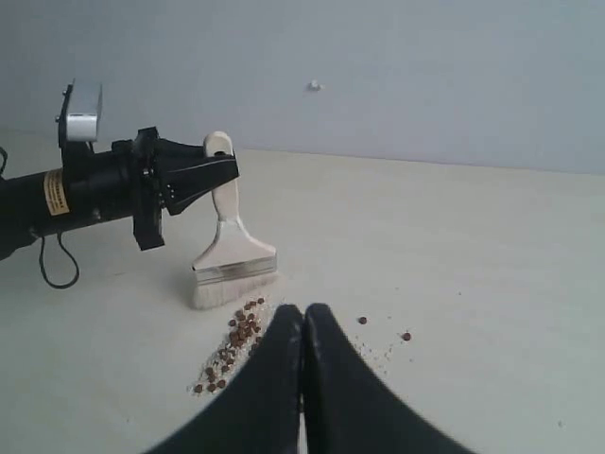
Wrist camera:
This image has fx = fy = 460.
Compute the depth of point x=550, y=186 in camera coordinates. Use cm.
About 61.3 centimeters.
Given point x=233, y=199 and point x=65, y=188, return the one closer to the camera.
Point x=65, y=188.
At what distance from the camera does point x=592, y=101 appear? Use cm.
About 56.9 centimeters.
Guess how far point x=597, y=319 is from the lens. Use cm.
About 44.4 centimeters.
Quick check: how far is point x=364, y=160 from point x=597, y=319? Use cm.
About 40.2 centimeters.
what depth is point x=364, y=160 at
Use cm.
About 75.6 centimeters.
